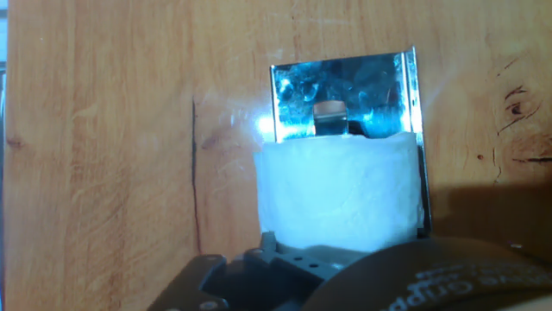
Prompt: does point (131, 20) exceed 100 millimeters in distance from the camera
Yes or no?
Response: Yes.

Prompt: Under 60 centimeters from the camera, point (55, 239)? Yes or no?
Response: Yes.

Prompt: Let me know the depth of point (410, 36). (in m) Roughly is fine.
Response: The depth is 0.28 meters.

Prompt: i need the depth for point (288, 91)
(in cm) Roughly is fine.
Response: That's 29 centimeters.

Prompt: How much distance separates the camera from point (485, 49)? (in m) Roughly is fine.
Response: Somewhere near 0.27 meters.

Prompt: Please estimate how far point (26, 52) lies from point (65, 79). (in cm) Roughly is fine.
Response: I get 4 centimeters.

